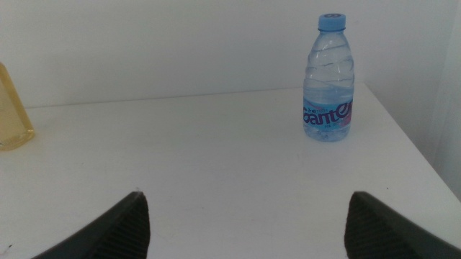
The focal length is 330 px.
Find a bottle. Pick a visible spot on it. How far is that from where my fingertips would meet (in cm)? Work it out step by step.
Where the fingertips would meet: pixel (248, 215), depth: about 11.9 cm
Bottle: pixel (328, 79), depth: about 40.8 cm
Ahead = object depth - fingertip depth = 40.8 - 11.9 = 28.9 cm
Right of the fingertips: about 11.6 cm
Down from the fingertips: about -9.4 cm
Straight-line distance = sqrt(ahead^2 + right^2 + down^2) = sqrt(28.9^2 + 11.6^2 + (-9.4)^2) = 32.5 cm
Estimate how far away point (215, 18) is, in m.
0.56
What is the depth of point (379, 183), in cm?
37.5
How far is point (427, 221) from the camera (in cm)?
32.1
